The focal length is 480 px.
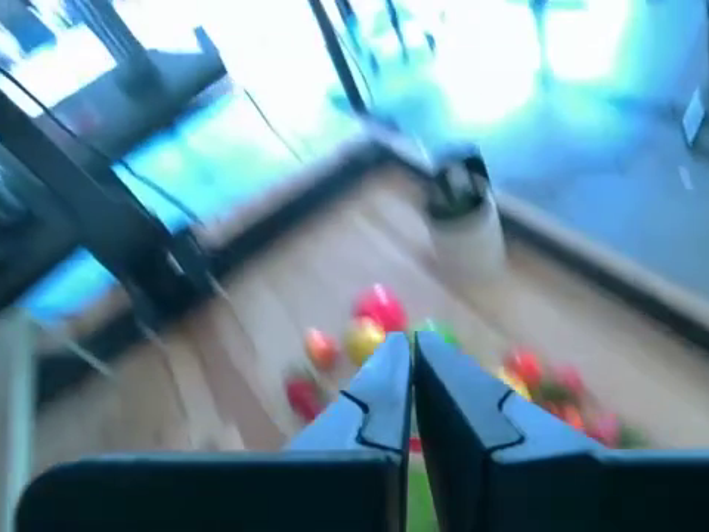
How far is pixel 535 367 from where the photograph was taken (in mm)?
400

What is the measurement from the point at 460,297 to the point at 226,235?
39.1 cm

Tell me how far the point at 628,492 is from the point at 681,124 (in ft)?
7.030

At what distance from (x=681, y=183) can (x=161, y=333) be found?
1.662m

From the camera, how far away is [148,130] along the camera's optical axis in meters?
0.879

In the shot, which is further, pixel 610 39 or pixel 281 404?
pixel 610 39

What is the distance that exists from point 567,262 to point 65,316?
2.388 ft

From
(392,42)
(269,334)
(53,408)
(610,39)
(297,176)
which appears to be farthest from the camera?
(392,42)

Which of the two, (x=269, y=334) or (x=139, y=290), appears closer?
(x=269, y=334)

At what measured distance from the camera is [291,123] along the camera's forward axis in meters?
2.923

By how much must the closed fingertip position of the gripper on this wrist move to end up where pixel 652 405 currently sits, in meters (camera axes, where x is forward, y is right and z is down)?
(0.253, 0.218, 0.091)

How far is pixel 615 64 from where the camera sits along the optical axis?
2138 mm

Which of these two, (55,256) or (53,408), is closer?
(53,408)

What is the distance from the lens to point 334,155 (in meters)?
0.777

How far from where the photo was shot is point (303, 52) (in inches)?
135.01

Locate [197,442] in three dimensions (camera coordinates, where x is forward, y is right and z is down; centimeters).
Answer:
(50.7, -16.6, 18.6)

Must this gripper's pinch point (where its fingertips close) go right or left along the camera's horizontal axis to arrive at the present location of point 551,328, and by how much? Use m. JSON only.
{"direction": "right", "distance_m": 0.171}

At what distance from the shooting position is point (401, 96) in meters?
2.698

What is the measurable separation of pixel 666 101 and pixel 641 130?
0.198 metres

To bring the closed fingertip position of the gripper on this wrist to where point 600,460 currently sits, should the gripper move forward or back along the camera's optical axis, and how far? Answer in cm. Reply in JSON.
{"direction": "back", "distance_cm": 7.4}

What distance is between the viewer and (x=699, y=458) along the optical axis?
0.034m

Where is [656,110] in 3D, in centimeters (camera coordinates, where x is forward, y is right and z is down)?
(183.0, 119.3, -61.5)

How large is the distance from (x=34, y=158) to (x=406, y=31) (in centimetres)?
312.3

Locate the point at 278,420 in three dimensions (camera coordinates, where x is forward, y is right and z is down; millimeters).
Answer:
(489, -77, 157)

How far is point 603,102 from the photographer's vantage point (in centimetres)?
198.6

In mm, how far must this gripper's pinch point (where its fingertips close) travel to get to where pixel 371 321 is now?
390

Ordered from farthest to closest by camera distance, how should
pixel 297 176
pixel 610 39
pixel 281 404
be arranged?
pixel 610 39 > pixel 297 176 > pixel 281 404
